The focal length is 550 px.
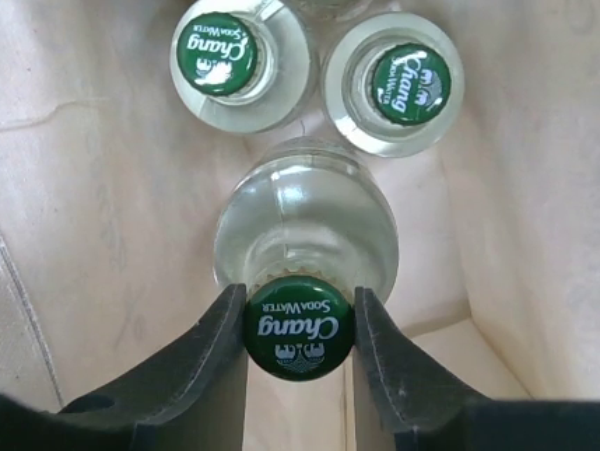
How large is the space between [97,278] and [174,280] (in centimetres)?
5.7

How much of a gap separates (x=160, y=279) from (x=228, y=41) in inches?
3.78

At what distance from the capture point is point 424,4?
0.281 meters

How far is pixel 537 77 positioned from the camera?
19.6 centimetres

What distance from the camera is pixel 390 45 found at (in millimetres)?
196

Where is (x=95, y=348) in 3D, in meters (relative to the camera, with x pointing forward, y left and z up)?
(0.168, 0.062, -0.037)

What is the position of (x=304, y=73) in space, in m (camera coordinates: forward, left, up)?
(0.228, -0.002, 0.063)

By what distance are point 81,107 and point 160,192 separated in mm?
66

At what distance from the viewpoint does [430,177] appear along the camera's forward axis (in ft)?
1.163

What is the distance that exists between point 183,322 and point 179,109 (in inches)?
4.36

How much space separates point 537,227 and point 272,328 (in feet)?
0.487

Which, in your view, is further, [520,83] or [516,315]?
[516,315]

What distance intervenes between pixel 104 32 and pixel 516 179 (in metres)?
0.176

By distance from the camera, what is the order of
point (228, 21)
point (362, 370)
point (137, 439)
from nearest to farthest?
point (137, 439)
point (362, 370)
point (228, 21)

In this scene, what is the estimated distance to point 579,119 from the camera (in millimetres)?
178

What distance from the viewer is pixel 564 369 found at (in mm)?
221

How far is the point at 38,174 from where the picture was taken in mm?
154

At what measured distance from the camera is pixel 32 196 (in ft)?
0.496

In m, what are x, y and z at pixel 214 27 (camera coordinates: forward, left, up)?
(0.180, 0.028, 0.065)

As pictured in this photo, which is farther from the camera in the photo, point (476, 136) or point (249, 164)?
point (249, 164)

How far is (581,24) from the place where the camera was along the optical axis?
15.7cm

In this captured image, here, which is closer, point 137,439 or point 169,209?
point 137,439

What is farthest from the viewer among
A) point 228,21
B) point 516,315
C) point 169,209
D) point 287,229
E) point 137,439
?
point 516,315
